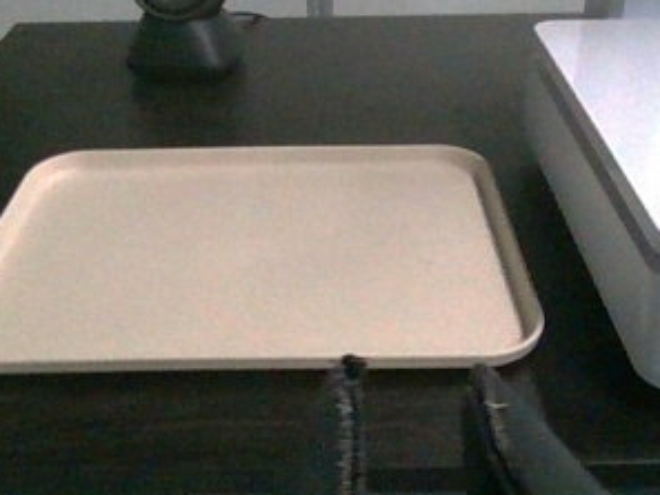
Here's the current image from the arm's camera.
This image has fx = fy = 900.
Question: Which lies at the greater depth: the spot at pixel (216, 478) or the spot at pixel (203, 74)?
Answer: spot at pixel (203, 74)

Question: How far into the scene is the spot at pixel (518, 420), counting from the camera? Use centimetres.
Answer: 8.8

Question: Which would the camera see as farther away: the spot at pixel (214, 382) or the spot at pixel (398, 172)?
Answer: spot at pixel (398, 172)

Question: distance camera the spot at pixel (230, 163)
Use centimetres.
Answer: 60.7

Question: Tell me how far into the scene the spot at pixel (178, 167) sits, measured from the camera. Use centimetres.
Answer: 60.5

